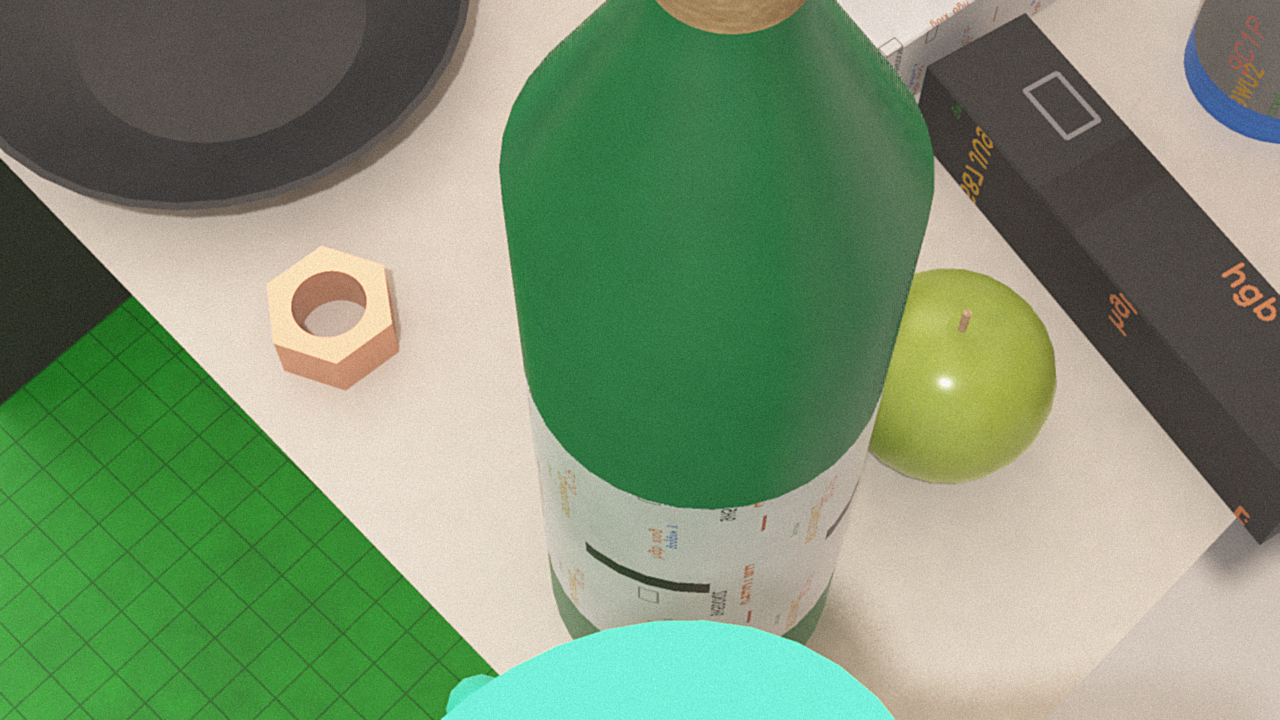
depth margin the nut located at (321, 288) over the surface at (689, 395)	24.5 centimetres
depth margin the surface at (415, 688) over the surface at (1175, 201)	89.8 centimetres
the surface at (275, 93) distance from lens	65.2 centimetres
